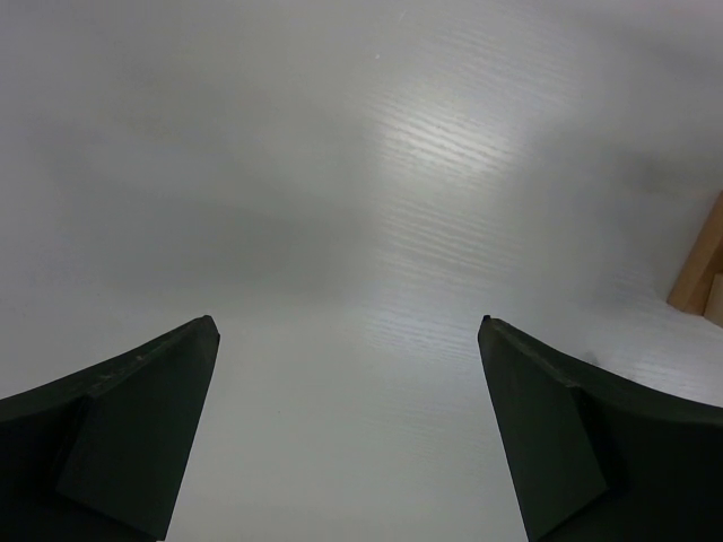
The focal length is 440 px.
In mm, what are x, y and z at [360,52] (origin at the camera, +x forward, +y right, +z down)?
(210, -2, -104)

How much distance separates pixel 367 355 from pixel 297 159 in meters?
0.121

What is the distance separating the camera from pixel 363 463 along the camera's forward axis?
0.977 feet

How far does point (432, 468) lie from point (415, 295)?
132mm

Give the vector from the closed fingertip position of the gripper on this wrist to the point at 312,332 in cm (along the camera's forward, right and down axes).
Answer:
(11.1, -2.5, 1.7)

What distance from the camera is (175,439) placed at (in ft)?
0.383

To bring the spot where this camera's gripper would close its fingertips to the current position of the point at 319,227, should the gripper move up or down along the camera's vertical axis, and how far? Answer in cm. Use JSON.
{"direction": "up", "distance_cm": 4.2}

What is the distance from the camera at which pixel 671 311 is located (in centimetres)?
28.0

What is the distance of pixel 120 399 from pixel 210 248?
153 millimetres

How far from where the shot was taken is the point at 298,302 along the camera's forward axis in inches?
9.92

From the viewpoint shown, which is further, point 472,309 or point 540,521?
point 472,309

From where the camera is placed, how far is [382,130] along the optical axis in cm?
22.3

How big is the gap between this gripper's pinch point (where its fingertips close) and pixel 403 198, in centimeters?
10.8

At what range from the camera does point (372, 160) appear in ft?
0.749

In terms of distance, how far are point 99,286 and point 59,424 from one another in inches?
7.42

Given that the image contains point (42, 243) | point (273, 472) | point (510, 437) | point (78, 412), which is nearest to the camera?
point (78, 412)

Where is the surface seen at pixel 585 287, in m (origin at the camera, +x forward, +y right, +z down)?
(0.267, 0.133, 0.010)

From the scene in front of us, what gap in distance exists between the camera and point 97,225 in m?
0.226

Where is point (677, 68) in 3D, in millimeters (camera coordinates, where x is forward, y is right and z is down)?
(227, 161, -105)

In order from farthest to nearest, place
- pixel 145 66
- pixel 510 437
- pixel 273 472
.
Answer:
pixel 273 472 > pixel 145 66 > pixel 510 437

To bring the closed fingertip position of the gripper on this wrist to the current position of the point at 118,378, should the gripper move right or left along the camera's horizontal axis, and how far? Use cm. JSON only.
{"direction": "left", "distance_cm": 4.5}

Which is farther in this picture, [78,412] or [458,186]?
[458,186]

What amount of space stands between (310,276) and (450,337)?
93 millimetres

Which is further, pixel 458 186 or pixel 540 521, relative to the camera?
pixel 458 186

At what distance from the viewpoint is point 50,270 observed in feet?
0.760

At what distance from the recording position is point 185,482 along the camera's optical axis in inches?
11.37

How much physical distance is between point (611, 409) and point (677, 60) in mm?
237
